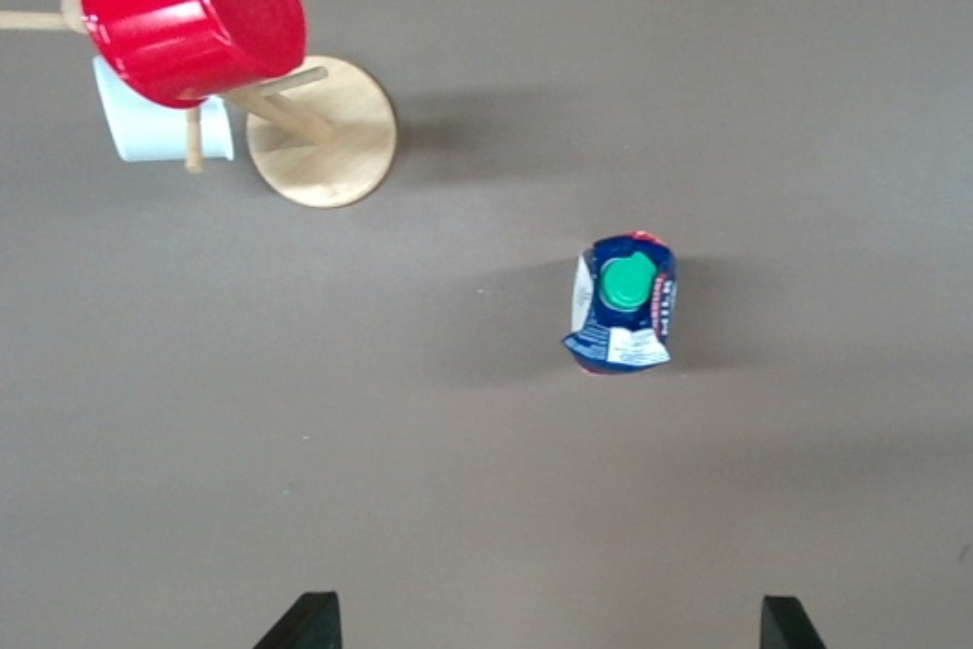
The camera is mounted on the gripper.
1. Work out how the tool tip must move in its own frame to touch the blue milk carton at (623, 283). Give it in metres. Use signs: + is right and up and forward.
+0.03, +0.09, +0.28
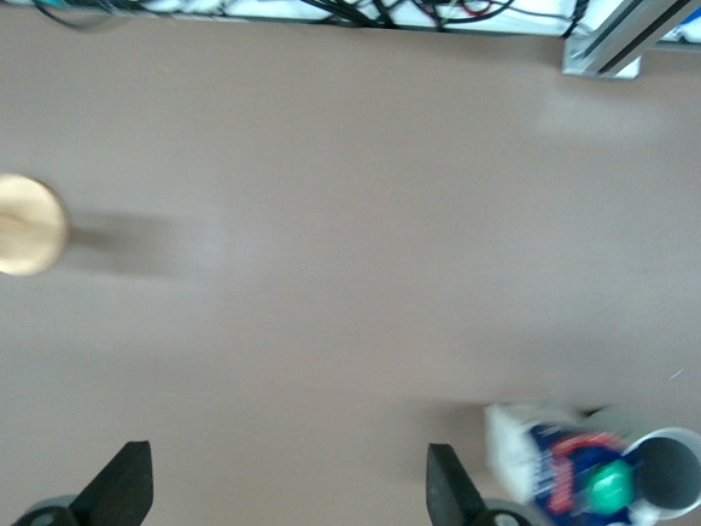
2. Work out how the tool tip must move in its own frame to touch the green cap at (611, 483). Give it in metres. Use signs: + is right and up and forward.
+0.24, -0.10, +0.19
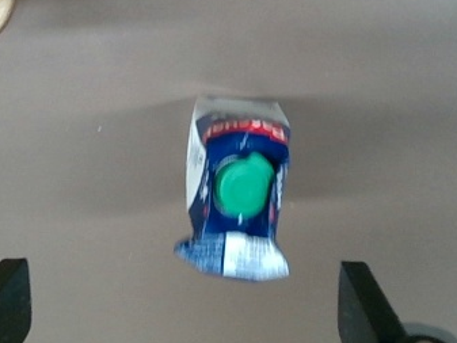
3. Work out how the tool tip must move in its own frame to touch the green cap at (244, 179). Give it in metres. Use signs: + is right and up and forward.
+0.03, +0.00, +0.14
